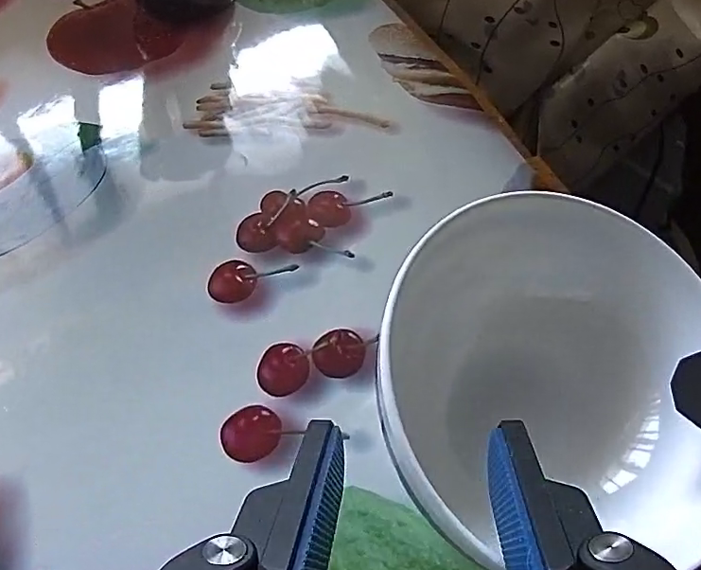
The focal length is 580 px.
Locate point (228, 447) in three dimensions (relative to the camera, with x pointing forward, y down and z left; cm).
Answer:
(18.2, 5.2, 4.0)

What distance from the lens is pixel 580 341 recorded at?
0.516 feet

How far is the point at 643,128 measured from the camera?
44.8cm

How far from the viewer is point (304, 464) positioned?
104 millimetres

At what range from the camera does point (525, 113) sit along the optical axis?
46.1 centimetres

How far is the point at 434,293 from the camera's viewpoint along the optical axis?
141 millimetres

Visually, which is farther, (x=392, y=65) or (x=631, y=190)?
(x=631, y=190)

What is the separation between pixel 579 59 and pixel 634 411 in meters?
0.37

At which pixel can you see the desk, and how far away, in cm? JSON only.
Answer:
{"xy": [112, 336], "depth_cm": 19.6}

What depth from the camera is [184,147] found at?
24.5 centimetres

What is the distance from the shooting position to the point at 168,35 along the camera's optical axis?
0.29 meters

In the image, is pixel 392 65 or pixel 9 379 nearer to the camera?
pixel 9 379

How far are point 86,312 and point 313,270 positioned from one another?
8.8 centimetres

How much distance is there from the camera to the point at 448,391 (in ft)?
0.46

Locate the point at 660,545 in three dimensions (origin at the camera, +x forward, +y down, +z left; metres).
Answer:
(0.126, 0.069, -0.080)

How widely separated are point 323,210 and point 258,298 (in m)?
0.05

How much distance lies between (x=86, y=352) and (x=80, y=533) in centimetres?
6.3

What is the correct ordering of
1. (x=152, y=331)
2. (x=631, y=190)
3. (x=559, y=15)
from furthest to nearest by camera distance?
(x=631, y=190), (x=559, y=15), (x=152, y=331)
